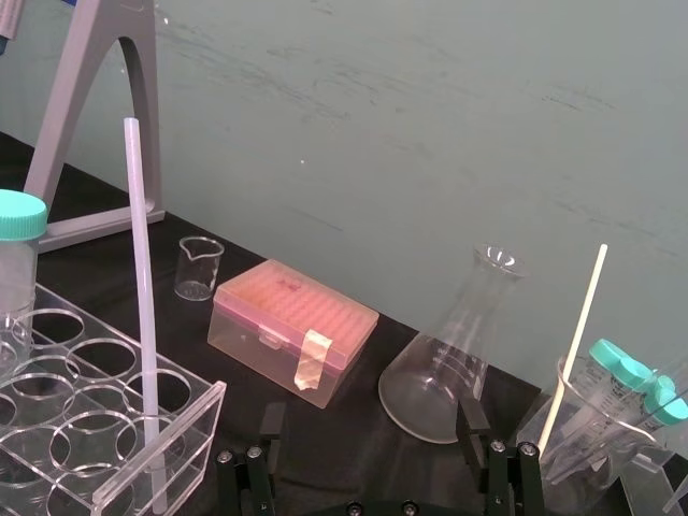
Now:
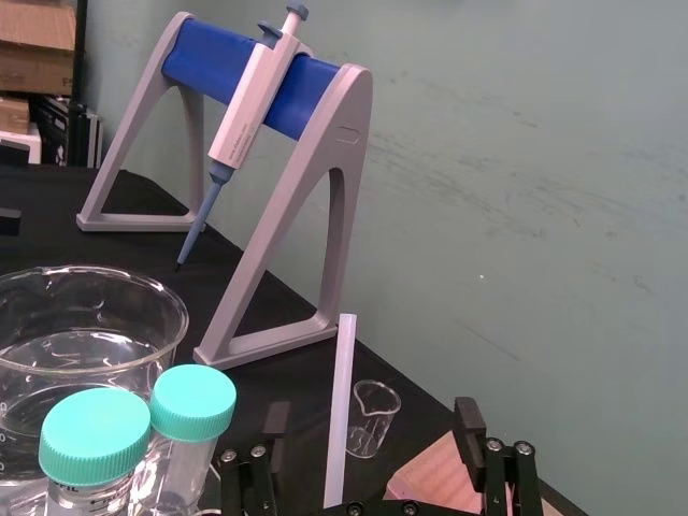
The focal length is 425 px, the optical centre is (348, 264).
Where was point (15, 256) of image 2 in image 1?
out of view
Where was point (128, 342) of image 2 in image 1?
out of view
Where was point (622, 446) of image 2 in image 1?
[421, 282]
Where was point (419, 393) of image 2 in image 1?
[249, 255]
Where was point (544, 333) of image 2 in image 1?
[358, 204]
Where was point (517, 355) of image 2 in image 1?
[340, 226]
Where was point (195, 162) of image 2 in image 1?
out of view
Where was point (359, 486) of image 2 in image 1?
[197, 319]
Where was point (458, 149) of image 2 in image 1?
[265, 39]
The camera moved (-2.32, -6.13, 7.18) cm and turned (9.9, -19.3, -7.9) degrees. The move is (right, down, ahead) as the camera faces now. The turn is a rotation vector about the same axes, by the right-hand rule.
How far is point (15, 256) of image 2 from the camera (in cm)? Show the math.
Match in image 1: out of view, so can't triangulate
Depth ~ 43.6 cm
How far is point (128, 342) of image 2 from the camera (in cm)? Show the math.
Match in image 1: out of view, so can't triangulate
Depth ~ 24.9 cm
